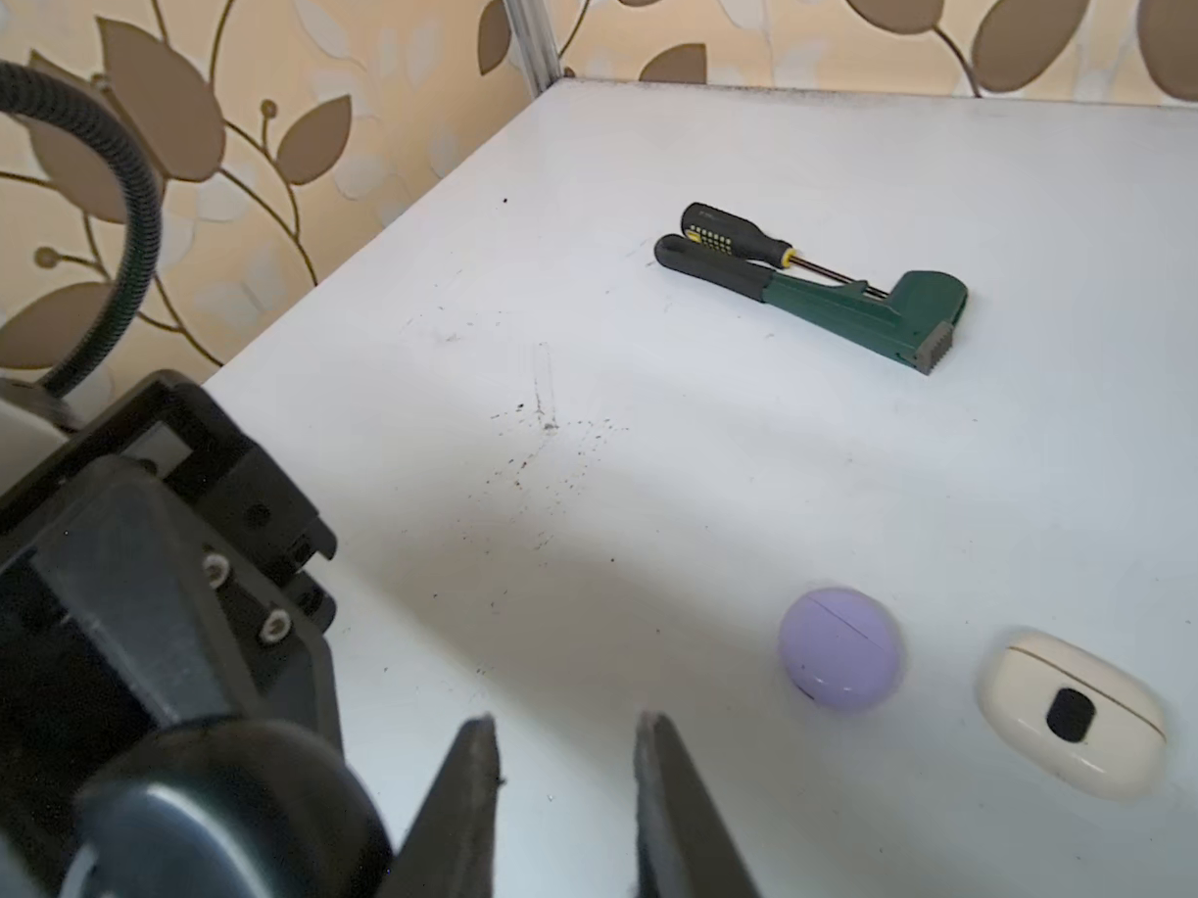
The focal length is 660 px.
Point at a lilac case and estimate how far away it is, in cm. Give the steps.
Pixel: (839, 648)
Opposite edges: (800, 691), (884, 607)
Size in the image = sqrt((884 - 800)**2 + (691 - 607)**2) = 119 px
Actual size ~ 5.4 cm
Depth = focal length * actual size / size in the image = 660 * 5.4 / 119 = 29.9 cm
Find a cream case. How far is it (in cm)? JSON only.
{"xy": [1070, 713], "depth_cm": 24.7}
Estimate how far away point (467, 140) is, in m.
0.849
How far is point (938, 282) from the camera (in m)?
0.400
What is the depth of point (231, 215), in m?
0.652
